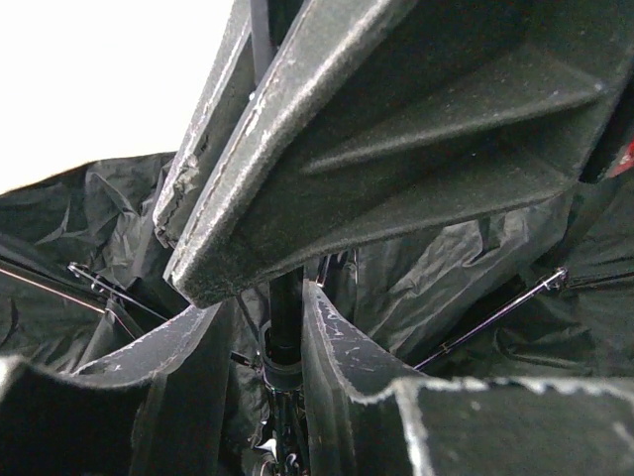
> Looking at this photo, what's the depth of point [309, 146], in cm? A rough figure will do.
around 6 centimeters
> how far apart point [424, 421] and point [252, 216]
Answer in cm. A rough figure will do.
around 4 centimeters
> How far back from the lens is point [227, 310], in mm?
around 124 millimeters
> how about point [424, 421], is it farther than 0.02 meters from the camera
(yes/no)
yes
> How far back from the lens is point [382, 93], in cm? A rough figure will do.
around 6 centimeters
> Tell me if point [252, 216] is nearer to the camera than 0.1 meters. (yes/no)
yes
